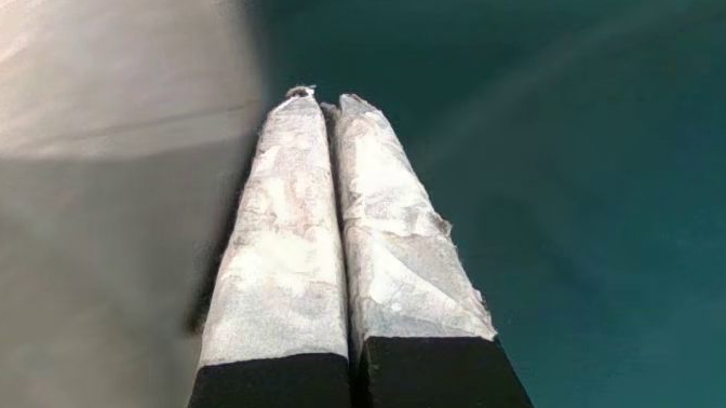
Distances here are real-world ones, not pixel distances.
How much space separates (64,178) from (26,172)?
2.27 inches

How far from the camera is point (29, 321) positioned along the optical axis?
2.841 feet

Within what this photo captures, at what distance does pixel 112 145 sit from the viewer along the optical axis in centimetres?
108.8

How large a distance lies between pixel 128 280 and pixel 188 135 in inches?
11.74

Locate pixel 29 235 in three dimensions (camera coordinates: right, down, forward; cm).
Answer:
(-47.3, 4.7, 94.5)

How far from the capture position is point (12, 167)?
1007 millimetres

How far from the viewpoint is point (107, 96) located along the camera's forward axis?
1163 millimetres

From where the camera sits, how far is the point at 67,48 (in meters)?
1.22

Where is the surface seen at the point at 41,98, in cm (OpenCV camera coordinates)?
(-54.6, -17.8, 112.2)

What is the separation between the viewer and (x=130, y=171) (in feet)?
3.50

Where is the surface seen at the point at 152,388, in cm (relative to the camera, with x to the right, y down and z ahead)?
(-26.2, 22.9, 86.0)

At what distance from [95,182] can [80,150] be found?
0.234 ft

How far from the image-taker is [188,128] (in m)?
1.15

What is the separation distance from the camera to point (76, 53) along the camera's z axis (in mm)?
1214

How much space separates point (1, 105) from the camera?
1.09 m
